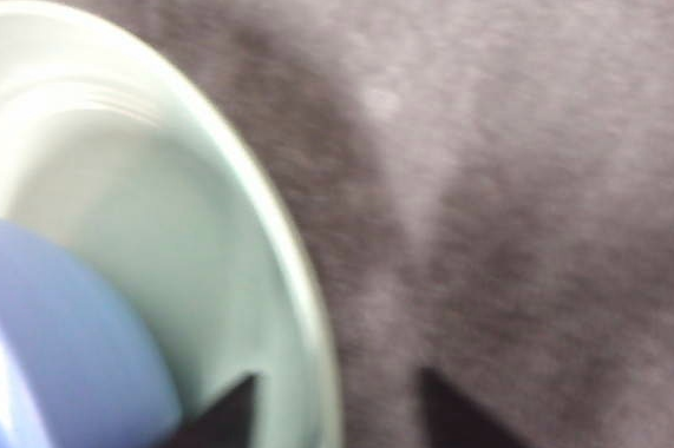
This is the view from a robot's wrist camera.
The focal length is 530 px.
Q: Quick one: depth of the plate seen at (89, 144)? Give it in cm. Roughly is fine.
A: 15 cm
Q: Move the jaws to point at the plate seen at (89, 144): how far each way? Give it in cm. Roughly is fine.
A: left 7 cm and up 5 cm
